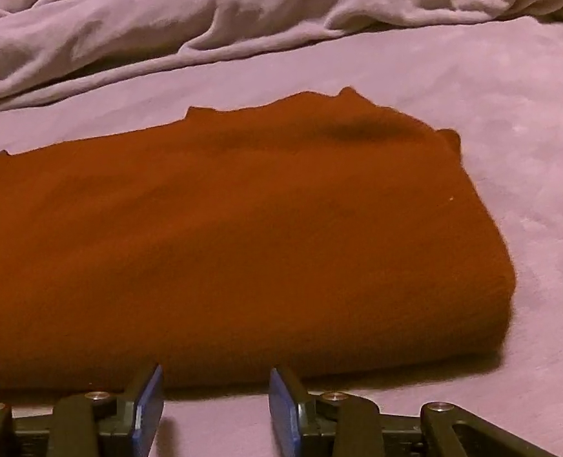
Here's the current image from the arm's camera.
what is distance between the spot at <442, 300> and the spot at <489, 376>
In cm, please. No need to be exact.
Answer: around 4 centimeters
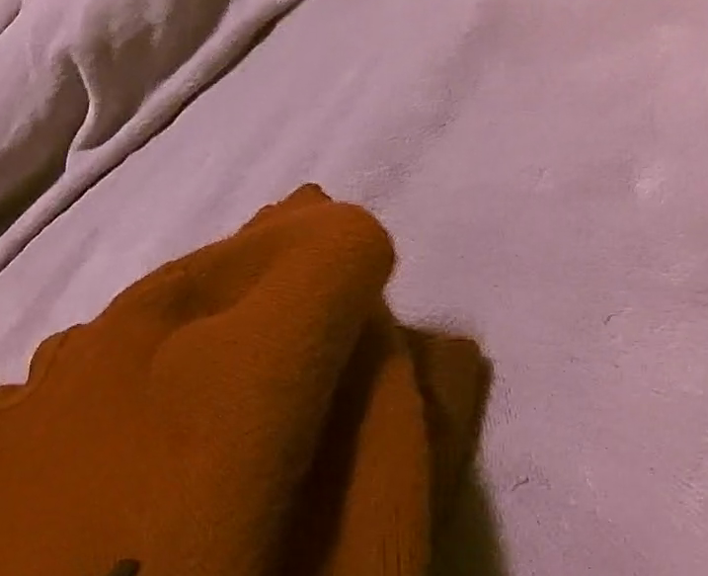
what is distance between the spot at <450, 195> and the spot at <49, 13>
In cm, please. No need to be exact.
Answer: around 37 centimeters
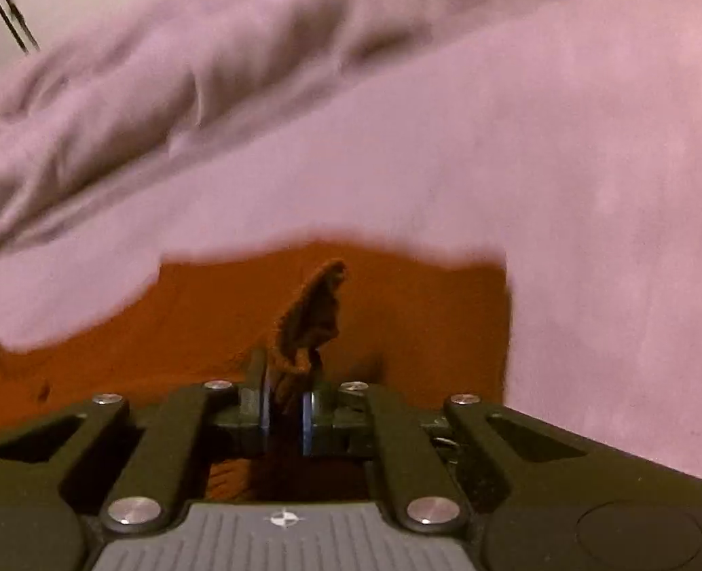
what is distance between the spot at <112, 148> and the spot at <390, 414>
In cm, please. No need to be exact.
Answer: around 49 centimeters
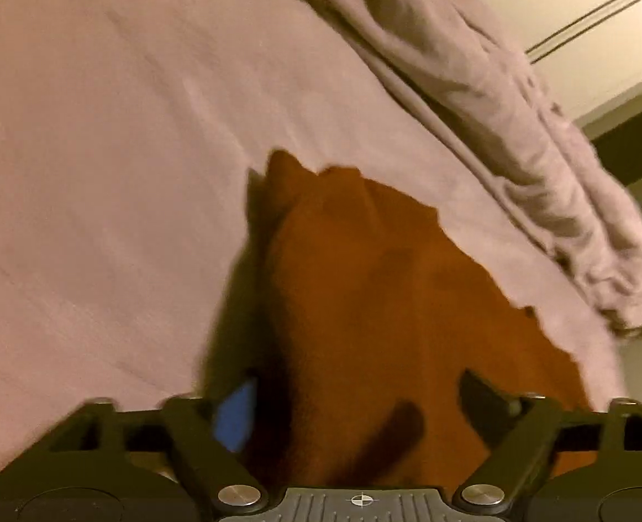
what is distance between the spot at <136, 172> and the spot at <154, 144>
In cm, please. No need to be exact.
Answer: around 2 centimeters
